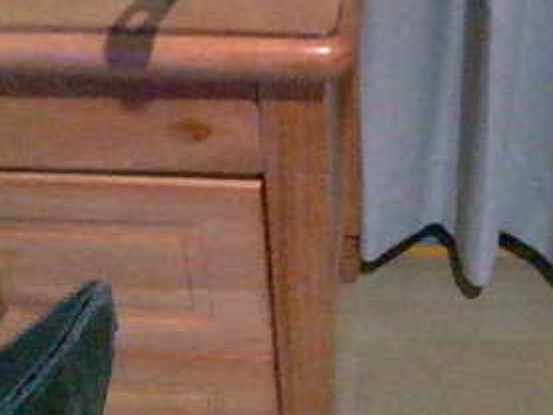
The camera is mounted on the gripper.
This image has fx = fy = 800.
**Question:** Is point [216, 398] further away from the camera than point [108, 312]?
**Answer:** yes

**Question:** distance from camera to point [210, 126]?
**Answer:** roughly 18.1in

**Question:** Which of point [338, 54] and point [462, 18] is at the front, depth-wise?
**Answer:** point [338, 54]

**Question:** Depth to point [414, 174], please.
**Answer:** roughly 38.4in

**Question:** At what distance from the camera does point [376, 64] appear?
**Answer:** roughly 34.5in

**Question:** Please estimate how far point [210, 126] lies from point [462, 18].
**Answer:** roughly 18.6in

